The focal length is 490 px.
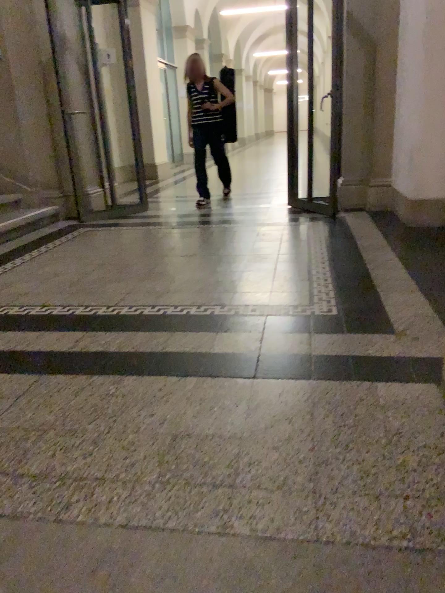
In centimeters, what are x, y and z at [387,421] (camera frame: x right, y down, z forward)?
(48, 38, 143)

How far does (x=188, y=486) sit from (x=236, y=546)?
22 centimetres

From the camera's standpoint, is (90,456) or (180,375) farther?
(180,375)

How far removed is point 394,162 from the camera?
13.6 ft

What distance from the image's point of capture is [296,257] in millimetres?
3201

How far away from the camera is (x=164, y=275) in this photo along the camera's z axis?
301 cm

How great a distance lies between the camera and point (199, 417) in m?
1.51

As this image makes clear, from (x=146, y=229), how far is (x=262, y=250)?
1.43 metres

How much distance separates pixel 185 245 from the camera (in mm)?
3727

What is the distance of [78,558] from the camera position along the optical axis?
1.05 m

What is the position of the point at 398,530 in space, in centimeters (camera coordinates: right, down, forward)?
(38, 51, 106)

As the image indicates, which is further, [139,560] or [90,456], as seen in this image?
[90,456]

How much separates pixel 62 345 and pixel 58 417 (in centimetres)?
59

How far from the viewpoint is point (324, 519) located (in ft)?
3.60

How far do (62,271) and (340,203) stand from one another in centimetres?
275

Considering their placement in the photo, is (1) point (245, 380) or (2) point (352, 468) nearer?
(2) point (352, 468)

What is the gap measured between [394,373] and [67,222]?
401cm

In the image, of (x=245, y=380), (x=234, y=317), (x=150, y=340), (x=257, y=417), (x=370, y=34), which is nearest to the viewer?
(x=257, y=417)

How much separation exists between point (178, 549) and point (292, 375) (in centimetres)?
81

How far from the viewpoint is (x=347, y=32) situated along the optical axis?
170 inches

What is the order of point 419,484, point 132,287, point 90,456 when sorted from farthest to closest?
point 132,287 > point 90,456 > point 419,484

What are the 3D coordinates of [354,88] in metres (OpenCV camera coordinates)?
(1.21, -1.84, 4.51)

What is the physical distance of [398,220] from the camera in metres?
4.06
